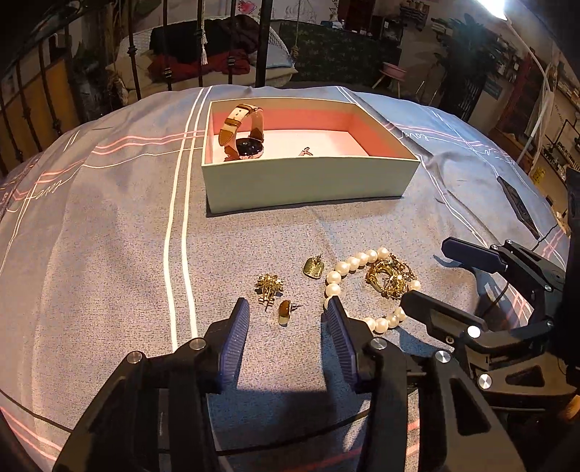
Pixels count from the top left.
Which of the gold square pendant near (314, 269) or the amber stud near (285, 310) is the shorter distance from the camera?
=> Should be the amber stud.
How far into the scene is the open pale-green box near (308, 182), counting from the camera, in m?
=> The open pale-green box near (308, 182) sits about 0.174 m away.
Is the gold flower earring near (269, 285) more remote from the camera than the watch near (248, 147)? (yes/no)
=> No
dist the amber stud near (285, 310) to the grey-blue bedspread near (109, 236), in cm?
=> That's roughly 15.6 cm.
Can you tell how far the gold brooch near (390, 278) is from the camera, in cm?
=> It's about 15.0 cm away.
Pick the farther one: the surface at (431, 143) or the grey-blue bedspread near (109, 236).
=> The surface at (431, 143), by depth.
